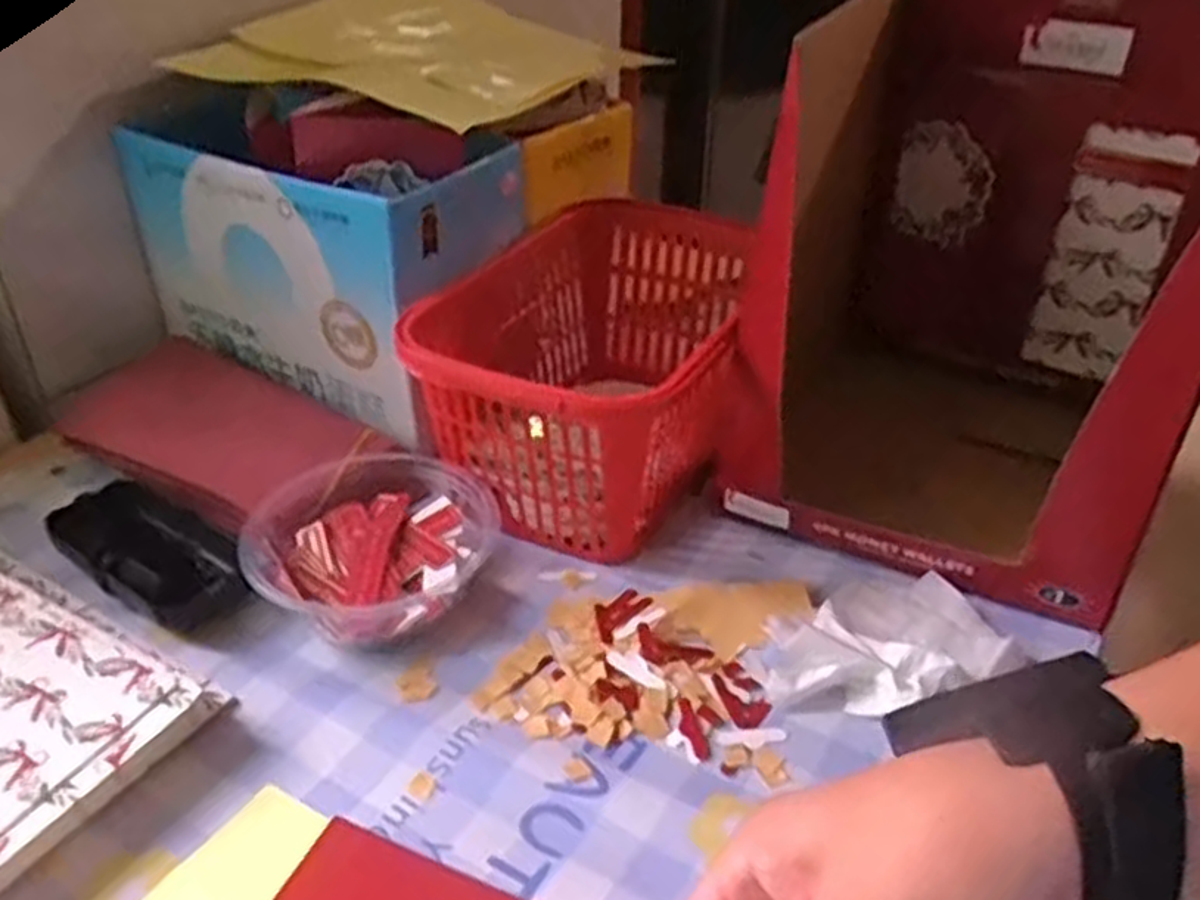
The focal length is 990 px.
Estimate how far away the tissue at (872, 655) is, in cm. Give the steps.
Edge pixels: (748, 662), (1030, 658)
Real size ≈ 12.9 cm
Size in pixels = √((1030 - 748)² + (662 - 658)²) = 282 px
Depth = focal length · real size / size in pixels = 990 · 12.9 / 282 = 45.3 cm
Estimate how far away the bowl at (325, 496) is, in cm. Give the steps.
Edge pixels: (238, 538), (499, 538)
Real size ≈ 12.6 cm
Size in pixels = 499 - 238 = 261 px
Depth = focal length · real size / size in pixels = 990 · 12.6 / 261 = 47.8 cm
